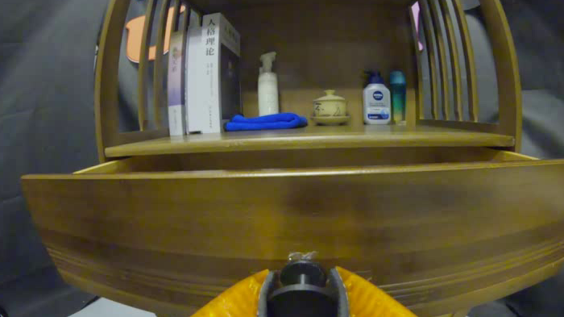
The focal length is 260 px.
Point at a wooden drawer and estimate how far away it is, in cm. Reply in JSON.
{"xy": [448, 220], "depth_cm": 13.5}
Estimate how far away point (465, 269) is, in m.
0.144
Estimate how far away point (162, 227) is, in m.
0.138
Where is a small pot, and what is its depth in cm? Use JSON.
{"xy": [329, 106], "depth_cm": 51.0}
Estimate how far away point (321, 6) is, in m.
0.517
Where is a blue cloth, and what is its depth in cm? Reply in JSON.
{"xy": [284, 119], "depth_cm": 46.0}
